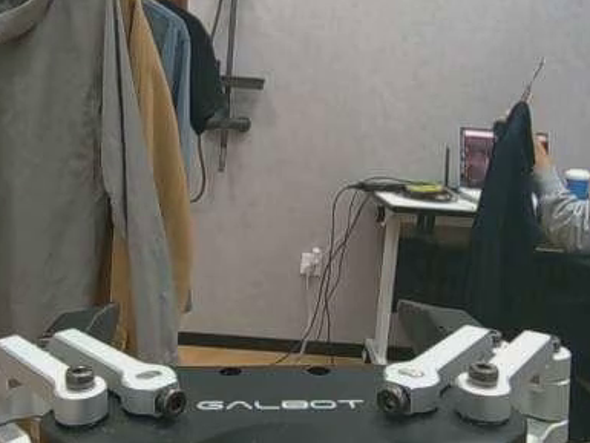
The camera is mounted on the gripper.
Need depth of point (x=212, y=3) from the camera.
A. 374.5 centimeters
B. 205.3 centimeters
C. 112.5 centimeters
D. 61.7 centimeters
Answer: B
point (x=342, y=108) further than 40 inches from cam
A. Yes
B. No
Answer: A
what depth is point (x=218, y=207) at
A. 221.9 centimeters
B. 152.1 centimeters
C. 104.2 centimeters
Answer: A
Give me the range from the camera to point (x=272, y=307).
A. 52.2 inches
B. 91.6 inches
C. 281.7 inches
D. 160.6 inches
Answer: B
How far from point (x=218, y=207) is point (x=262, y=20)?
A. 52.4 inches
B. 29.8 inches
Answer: B
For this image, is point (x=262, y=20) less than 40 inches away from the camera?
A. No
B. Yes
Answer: A
